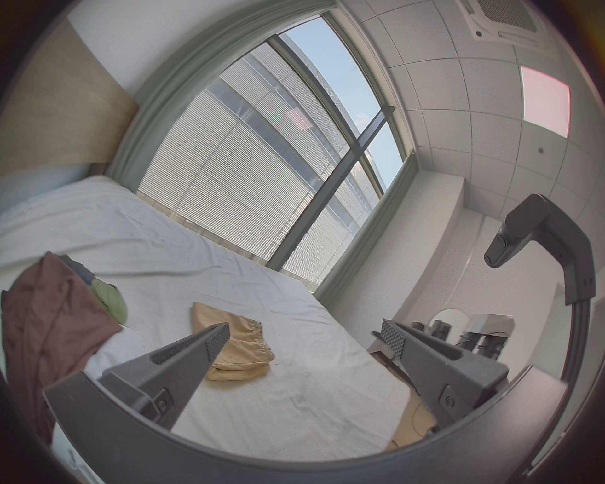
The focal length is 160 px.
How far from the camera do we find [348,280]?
7.076 ft

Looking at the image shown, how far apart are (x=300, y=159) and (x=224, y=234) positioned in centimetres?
96.7

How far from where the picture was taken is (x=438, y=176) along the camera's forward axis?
2040 millimetres

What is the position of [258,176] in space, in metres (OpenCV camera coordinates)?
(-0.367, -0.556, 1.288)

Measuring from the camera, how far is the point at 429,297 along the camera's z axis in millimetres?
2080

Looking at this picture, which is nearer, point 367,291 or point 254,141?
point 254,141

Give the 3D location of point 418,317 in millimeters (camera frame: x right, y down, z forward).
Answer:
(1784, 1144, 2054)

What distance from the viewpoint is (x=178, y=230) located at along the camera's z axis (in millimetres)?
856

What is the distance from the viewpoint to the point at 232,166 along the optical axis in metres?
1.144

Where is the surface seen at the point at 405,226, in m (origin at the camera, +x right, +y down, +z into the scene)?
(1.455, -0.231, 2.085)

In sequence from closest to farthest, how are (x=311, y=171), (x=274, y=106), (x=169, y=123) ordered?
(x=169, y=123) < (x=274, y=106) < (x=311, y=171)

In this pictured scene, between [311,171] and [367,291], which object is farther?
[367,291]

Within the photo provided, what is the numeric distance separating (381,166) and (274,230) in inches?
70.72

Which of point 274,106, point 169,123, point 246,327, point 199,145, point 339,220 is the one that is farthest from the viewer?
point 339,220

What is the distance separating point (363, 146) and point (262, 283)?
5.825 feet

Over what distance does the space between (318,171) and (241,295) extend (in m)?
1.380

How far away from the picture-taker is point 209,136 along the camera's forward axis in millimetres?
962

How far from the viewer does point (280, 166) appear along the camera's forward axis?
4.453ft

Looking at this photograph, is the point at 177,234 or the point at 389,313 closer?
the point at 177,234

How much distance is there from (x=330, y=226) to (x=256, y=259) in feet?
2.935

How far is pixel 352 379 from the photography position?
0.615 meters

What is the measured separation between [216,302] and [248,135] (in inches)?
47.70

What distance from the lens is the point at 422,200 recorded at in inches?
81.70
